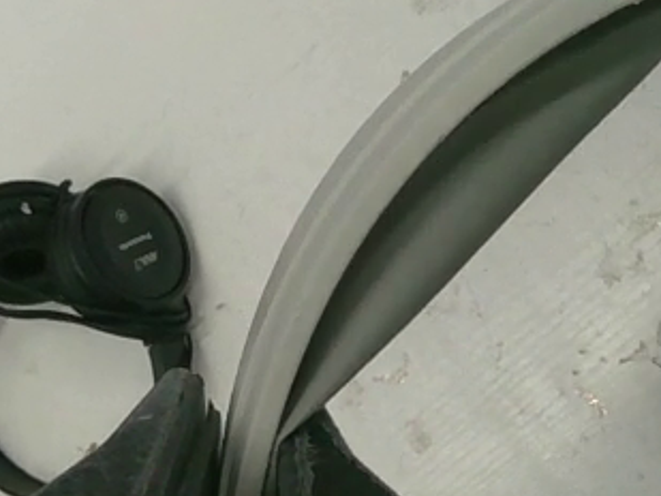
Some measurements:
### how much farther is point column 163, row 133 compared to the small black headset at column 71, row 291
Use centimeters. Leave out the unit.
6.5

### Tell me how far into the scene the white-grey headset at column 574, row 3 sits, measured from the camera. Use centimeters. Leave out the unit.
12.2

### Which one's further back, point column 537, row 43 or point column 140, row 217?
point column 140, row 217

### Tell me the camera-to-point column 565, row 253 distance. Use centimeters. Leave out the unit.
39.3

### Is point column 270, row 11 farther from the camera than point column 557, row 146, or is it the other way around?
point column 270, row 11

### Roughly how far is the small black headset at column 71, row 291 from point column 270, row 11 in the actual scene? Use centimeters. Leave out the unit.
17.1

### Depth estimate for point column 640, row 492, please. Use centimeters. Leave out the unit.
36.9

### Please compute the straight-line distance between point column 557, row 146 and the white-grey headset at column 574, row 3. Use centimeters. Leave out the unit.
1.9

